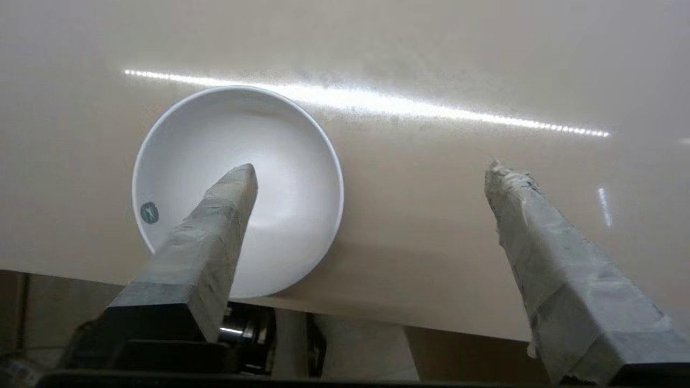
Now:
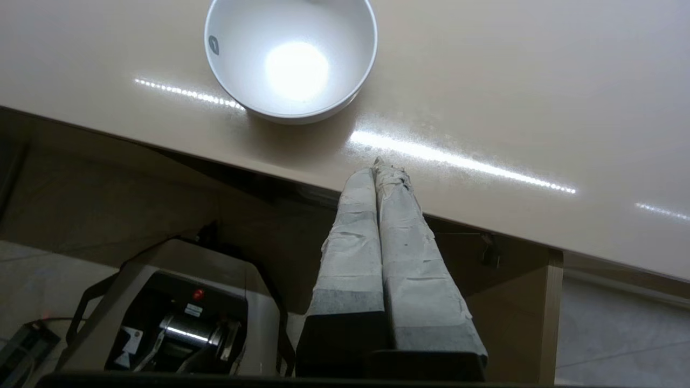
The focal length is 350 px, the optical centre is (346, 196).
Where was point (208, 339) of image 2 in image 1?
[242, 332]
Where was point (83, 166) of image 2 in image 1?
hidden
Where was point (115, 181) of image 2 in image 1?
hidden
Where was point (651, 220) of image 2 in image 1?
out of view
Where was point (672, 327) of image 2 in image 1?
out of view
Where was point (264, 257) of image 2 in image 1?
hidden
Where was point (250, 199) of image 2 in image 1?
hidden
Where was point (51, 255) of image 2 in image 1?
hidden
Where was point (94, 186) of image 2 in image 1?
hidden
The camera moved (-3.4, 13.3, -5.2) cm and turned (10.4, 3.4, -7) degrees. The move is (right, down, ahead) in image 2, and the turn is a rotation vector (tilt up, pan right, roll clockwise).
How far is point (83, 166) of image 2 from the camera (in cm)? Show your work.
Match in image 1: hidden, so can't triangulate
Estimated depth ≈ 123.9 cm
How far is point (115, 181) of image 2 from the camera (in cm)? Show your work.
Match in image 1: hidden, so can't triangulate
Estimated depth ≈ 124.3 cm
